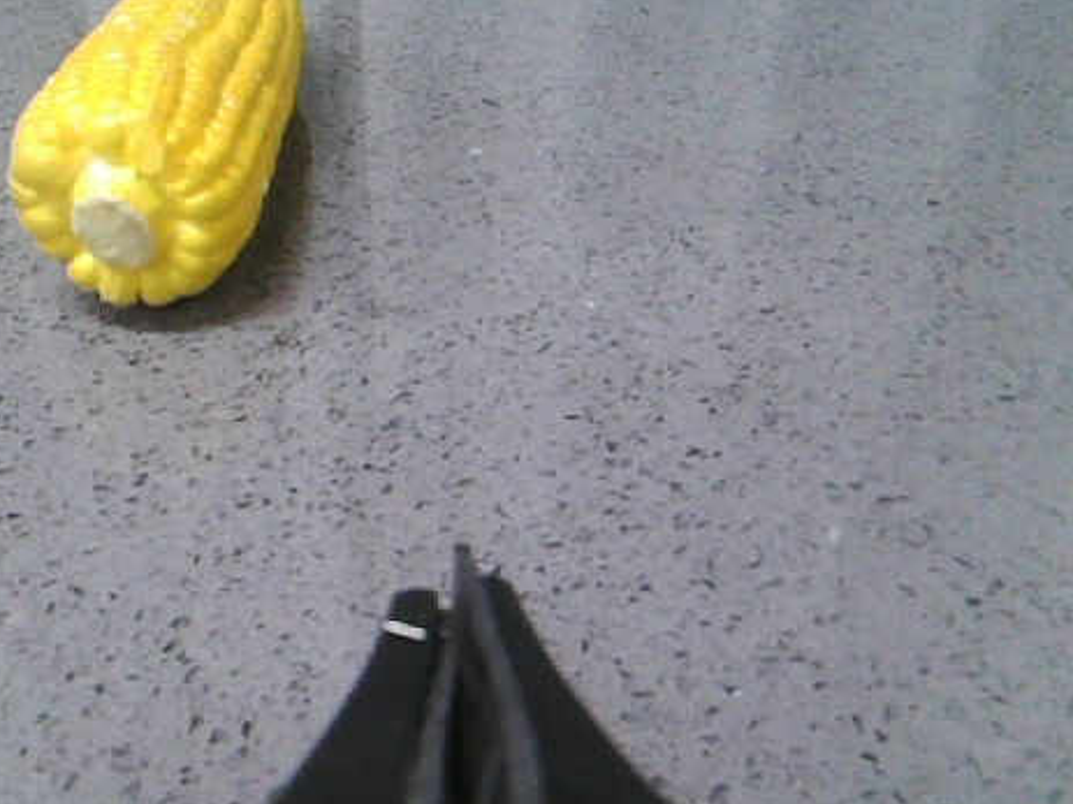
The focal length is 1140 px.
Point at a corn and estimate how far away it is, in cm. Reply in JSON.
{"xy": [170, 119], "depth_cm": 22.6}
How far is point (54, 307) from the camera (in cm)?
25.1
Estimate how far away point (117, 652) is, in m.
0.173
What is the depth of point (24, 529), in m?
0.195
